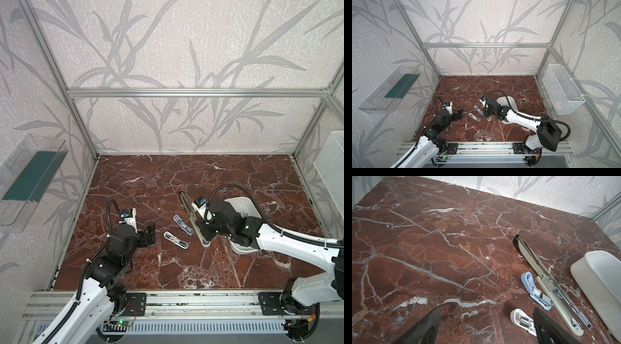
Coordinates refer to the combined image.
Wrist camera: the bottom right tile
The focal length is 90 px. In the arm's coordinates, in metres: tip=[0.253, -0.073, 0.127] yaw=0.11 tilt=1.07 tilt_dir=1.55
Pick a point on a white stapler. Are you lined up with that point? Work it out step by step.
White stapler: pixel (519, 318)
Spot straight below the gripper: (470, 320)
Gap right in the picture ≈ 0.092 m
Gap up in the picture ≈ 0.002 m
Picture right, in the arm's axes = (cos(yaw), sin(yaw)) = (cos(0.11), sin(0.11)) = (0.994, 0.110)
Picture up, in the arm's axes = (-sin(yaw), cos(yaw)) = (-0.110, 0.994)
Move = gap right × picture right + gap up × picture up = 0.092 × (0.994, 0.110) + 0.002 × (-0.110, 0.994) = (0.091, 0.012) m
New position = tip + move = (0.253, -0.073) + (0.091, 0.012) = (0.344, -0.061) m
Distance to move = √(0.091² + 0.012²) = 0.092 m
Lined up (within 0.02 m)? 0.092 ≥ 0.02, so no
